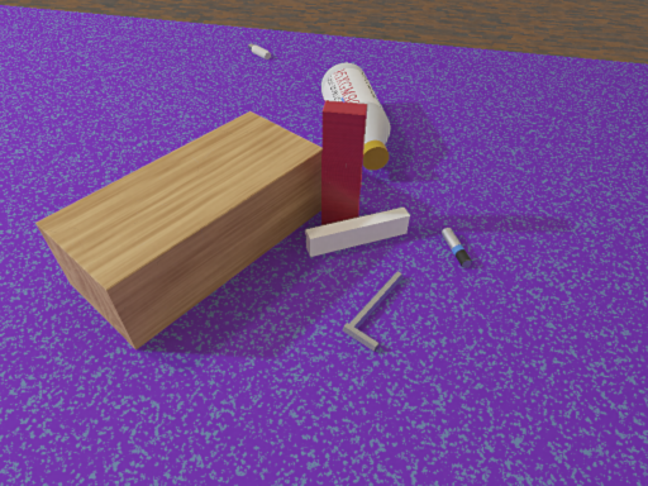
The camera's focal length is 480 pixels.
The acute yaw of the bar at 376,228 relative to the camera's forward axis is 70 deg.
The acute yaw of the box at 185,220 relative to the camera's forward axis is 40 deg.
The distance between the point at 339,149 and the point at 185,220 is 14.1 centimeters.
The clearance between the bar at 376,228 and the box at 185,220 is 2.4 centimeters.
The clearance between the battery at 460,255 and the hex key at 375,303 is 5.6 centimeters.
